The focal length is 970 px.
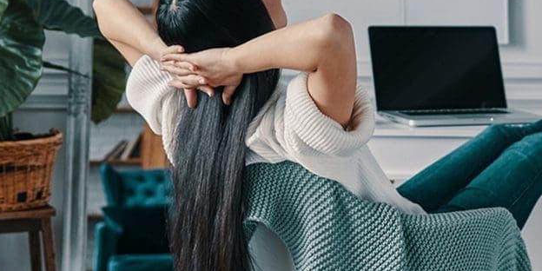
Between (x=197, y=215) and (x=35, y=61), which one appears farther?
(x=35, y=61)

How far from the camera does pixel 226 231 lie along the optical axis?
1.35 m

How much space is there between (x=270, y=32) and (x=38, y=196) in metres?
1.63

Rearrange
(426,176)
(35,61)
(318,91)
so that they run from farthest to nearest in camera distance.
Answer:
(35,61)
(426,176)
(318,91)

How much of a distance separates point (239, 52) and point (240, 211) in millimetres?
225

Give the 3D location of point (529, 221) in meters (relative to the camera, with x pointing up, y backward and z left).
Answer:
(-0.27, -3.02, -0.82)

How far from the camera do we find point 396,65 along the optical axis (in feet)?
9.02

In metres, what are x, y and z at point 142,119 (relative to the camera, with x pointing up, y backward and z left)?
(0.05, -3.00, 0.39)

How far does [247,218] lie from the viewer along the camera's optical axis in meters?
1.36

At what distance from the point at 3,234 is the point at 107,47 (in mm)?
649

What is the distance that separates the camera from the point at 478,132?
242cm

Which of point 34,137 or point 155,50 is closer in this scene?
point 155,50

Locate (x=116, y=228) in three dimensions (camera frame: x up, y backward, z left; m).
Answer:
(-0.27, -2.93, 0.45)

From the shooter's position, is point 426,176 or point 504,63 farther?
point 504,63

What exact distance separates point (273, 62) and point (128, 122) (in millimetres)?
1816

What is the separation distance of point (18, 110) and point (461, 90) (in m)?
1.38

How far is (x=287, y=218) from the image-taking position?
1.35 m

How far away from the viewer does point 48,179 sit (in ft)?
9.15

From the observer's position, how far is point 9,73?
2540 mm

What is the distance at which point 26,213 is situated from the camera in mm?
2726

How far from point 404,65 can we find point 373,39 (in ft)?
0.38

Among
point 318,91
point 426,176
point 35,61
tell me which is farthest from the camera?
point 35,61

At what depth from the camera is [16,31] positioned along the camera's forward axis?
2.61 meters
